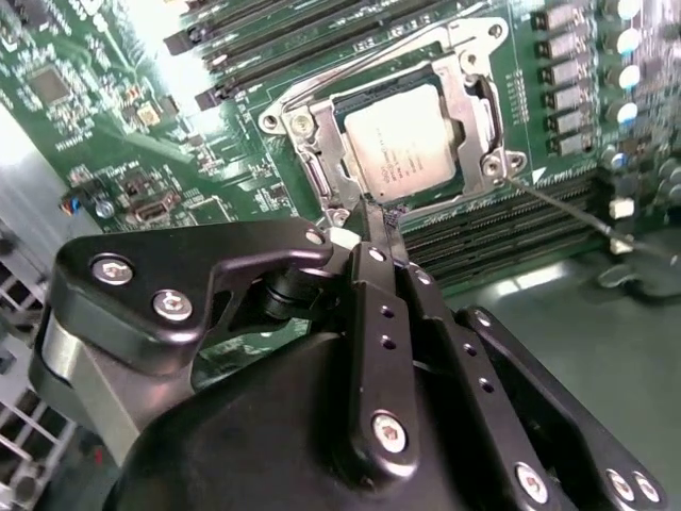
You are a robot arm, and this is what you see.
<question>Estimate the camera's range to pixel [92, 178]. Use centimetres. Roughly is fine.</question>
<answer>18 centimetres.</answer>
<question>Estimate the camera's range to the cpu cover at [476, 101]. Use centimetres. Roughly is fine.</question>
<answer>16 centimetres.</answer>
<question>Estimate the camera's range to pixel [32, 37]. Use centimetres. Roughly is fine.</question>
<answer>15 centimetres.</answer>
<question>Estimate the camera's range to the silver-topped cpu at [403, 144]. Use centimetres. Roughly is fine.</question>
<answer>17 centimetres.</answer>
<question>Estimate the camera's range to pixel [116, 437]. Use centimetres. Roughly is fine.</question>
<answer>7 centimetres.</answer>
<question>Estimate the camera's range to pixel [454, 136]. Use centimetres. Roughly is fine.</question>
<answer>17 centimetres.</answer>
